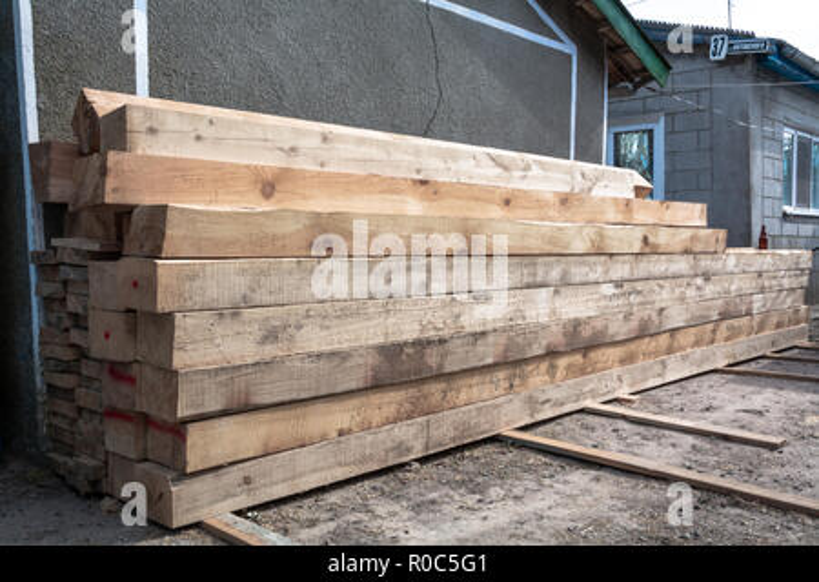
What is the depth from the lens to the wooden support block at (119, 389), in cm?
296.0
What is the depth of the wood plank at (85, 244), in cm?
306.6
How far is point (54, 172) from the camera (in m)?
3.33
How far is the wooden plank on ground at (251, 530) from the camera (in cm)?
267.6
